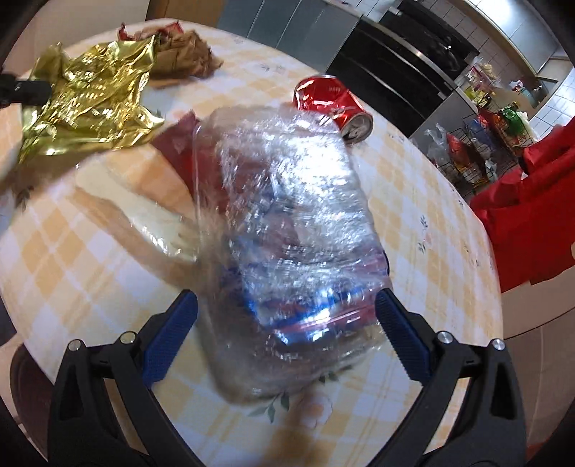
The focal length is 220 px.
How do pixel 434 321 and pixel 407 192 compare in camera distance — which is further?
pixel 407 192

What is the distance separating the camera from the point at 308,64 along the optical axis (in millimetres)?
1571

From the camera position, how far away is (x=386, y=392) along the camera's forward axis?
5.08 inches

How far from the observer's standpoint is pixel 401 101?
1391 mm

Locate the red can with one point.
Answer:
(334, 104)

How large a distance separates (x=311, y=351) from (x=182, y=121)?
176 mm

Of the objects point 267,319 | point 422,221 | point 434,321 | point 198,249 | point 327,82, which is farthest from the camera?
point 422,221

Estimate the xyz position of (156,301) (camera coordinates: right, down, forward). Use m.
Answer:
(-0.074, 0.040, 0.105)

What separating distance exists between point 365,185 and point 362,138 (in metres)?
0.065

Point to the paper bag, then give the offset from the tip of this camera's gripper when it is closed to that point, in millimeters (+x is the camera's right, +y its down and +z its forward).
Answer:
[183, 54], offset (-119, -235, 39)

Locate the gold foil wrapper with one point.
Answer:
(90, 97)

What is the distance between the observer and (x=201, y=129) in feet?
0.405

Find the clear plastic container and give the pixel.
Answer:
(288, 223)

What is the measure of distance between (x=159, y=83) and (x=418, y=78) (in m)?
1.814

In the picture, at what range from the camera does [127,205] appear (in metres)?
0.107

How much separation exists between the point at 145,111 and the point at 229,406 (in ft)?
0.716

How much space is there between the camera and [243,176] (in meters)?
0.111

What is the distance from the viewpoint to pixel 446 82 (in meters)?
1.047

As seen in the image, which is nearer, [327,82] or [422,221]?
[327,82]

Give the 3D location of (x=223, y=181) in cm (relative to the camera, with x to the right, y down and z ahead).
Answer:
(-3.3, -2.5, 10.8)

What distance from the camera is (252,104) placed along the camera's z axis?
22.6 cm
